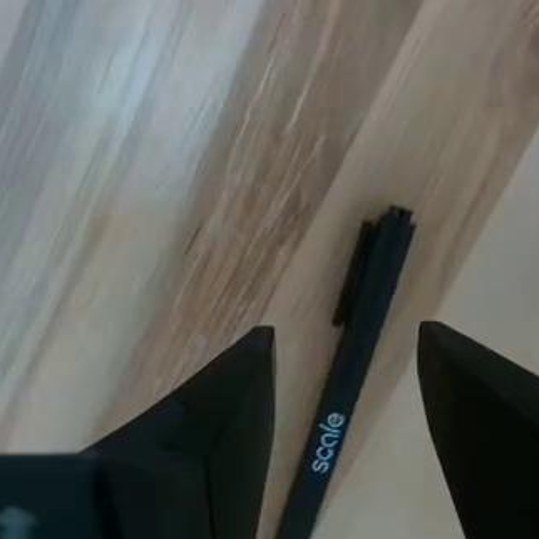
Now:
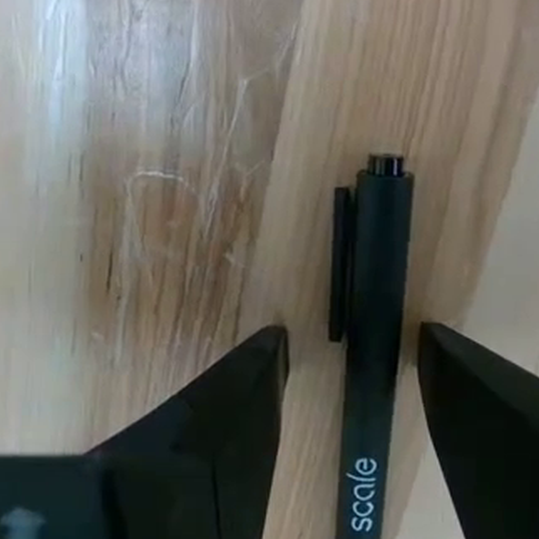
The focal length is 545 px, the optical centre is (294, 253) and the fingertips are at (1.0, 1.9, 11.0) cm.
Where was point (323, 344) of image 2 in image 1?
[327, 326]
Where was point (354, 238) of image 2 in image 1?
[367, 258]
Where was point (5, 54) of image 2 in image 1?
[177, 82]
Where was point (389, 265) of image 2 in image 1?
[385, 281]
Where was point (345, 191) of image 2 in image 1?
[369, 225]
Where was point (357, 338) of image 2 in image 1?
[352, 323]
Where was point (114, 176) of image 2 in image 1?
[221, 172]
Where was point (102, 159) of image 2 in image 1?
[217, 159]
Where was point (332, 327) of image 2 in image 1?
[336, 315]
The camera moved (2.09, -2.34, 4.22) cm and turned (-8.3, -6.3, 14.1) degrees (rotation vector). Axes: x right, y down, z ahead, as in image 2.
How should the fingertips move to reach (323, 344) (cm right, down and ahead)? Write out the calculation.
In image 1: (327, 326)
Lens distortion: small
Corrected for the turn = (327, 326) rotated by (8.3, 6.3, -14.1) degrees = (394, 230)
Parallax in y = 230 - 344 = -114 px
Pixels from centre = 230 - 253 = -23 px
Depth = (focal length * move down - pixels from centre * move ahead) / parallax = (545 * (-2.34) - (-23) * 4.22) / (-114) = (-1275.3 - (-97.06)) / (-114) = -1178.24 / (-114) = 10.3 cm
Right of the camera = (x - centre x) * depth / focal length = (323 - 294) * 10.3 / 545 = 0.5 cm
Down from the camera = (y - centre y) * depth / focal length = (344 - 253) * 10.3 / 545 = 1.7 cm
Offset = (right, down, depth) - fingertips = (0.5, 1.7, 10.3) - (1.0, 1.9, 11.0) = (-0.5, -0.2, -0.7) cm
Between the fingers? yes
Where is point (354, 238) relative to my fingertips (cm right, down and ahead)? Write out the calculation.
In image 1: (367, 258)
Lens distortion: small
Corrected for the turn = (367, 258) rotated by (8.3, 6.3, -14.1) degrees = (419, 152)
Parallax in y = 152 - 238 = -86 px
Pixels from centre = 152 - 253 = -101 px
Depth = (focal length * move down - pixels from centre * move ahead) / parallax = (545 * (-2.34) - (-101) * 4.22) / (-86) = (-1275.3 - (-426.22)) / (-86) = -849.08 / (-86) = 9.9 cm
Right of the camera = (x - centre x) * depth / focal length = (354 - 294) * 9.9 / 545 = 1.1 cm
Down from the camera = (y - centre y) * depth / focal length = (238 - 253) * 9.9 / 545 = -0.3 cm
Offset = (right, down, depth) - fingertips = (1.1, -0.3, 9.9) - (1.0, 1.9, 11.0) = (0.1, -2.2, -1.1) cm
Between the fingers? no
